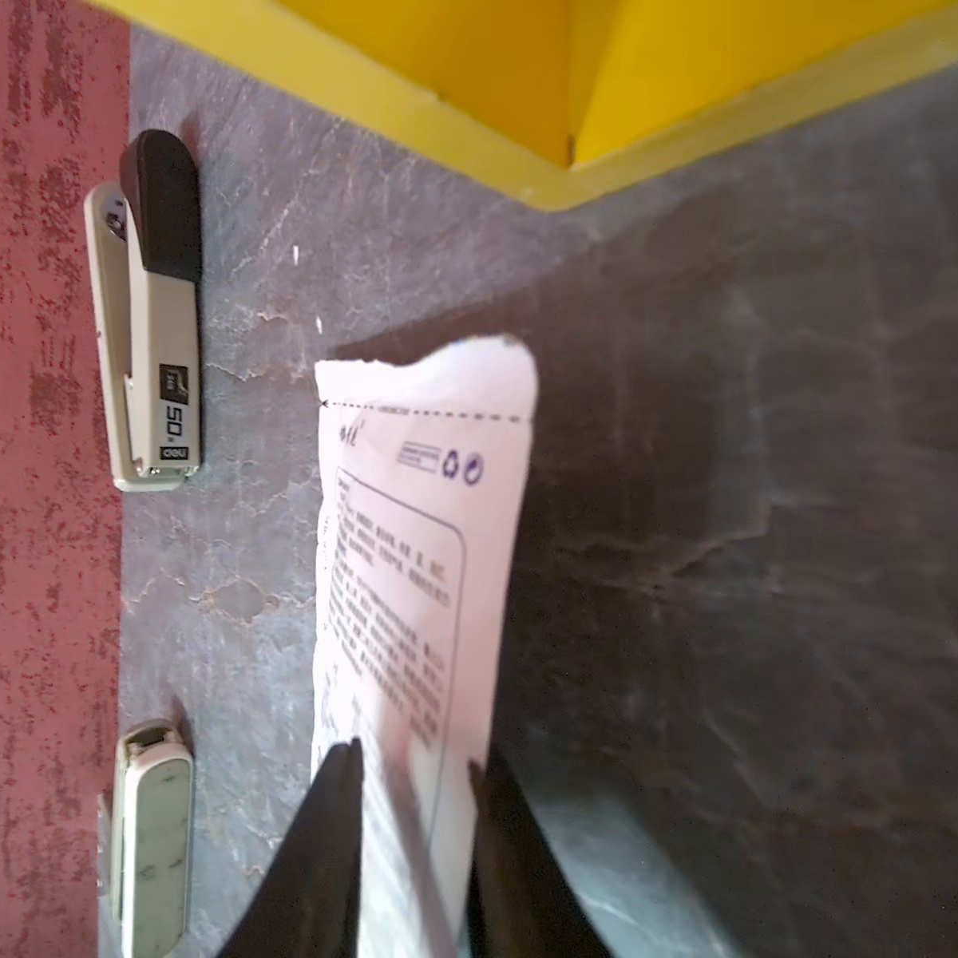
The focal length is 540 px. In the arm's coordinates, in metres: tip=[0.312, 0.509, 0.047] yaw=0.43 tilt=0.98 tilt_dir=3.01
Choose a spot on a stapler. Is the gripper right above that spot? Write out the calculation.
Stapler: at (145, 211)
Going straight down, the gripper lands at: (407, 775)
Error right in the image ≈ -0.185 m
Error up in the image ≈ 0.155 m
Image right, in the arm's axes = (cos(yaw), sin(yaw)) = (cos(0.43), sin(0.43)) = (0.909, 0.417)
Image up, in the arm's axes = (-sin(yaw), cos(yaw)) = (-0.417, 0.909)
Move = error right * image right + error up * image up = -0.185 * (0.909, 0.417) + 0.155 * (-0.417, 0.909) = (-0.233, 0.064) m
New position = tip + move = (0.312, 0.509) + (-0.233, 0.064) = (0.079, 0.573) m
Distance to move = sqrt((-0.233)^2 + 0.064^2) = 0.242 m
Lined up (within 0.02 m)? 0.242 >= 0.02, so no
